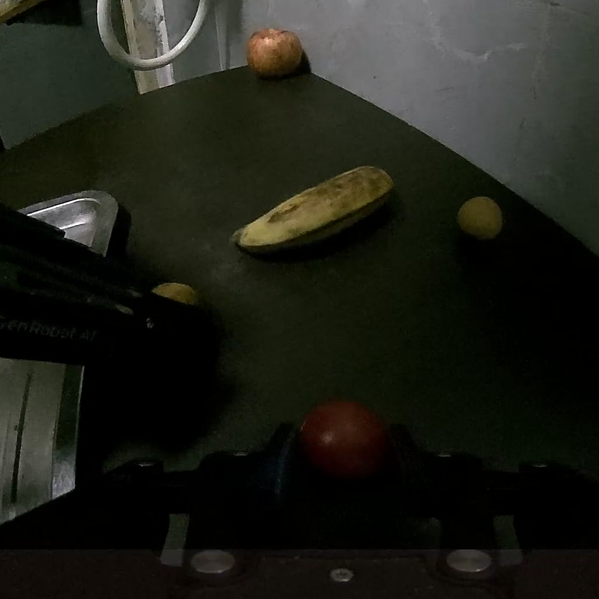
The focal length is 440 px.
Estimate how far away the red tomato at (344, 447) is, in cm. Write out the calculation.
Physical size ≈ 2.6 cm
Edge pixels: (344, 401), (344, 479)
Size in the image = 479 - 401 = 78 px
Depth = focal length * physical size / size in the image = 440 * 2.6 / 78 = 14.7 cm
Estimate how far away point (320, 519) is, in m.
0.153
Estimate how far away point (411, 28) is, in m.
0.297
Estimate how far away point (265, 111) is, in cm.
36.9
